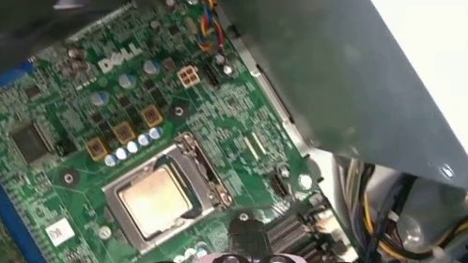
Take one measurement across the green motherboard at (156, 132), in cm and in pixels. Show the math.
Physical size ≈ 16.1 cm
Endpoints: (18, 213), (254, 76)
Size in pixels = √((254 - 18)² + (213 - 76)²) = 273 px
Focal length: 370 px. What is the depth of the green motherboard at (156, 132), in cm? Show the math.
Depth = focal length × physical size / size in pixels = 370 × 16.1 / 273 = 21.8 cm
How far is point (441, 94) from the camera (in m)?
0.092
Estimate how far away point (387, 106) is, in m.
0.115
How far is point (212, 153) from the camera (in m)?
0.227
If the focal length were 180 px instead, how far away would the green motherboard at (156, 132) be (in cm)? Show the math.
Depth = focal length × physical size / size in pixels = 180 × 16.1 / 273 = 10.6 cm
